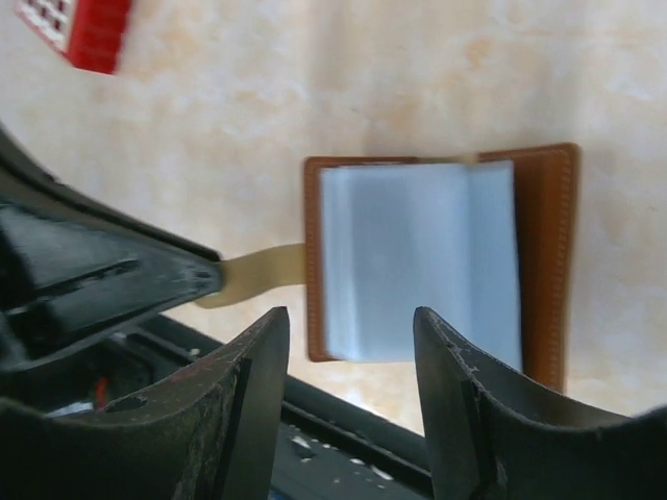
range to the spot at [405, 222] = 8 in
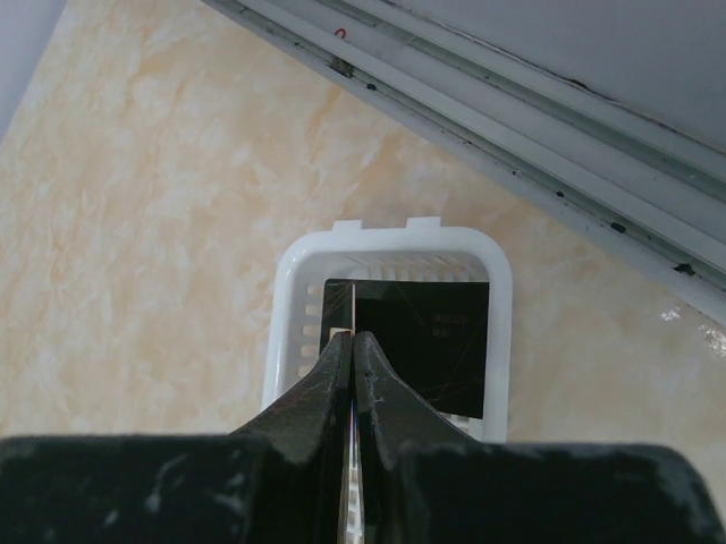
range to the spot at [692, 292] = 7 in
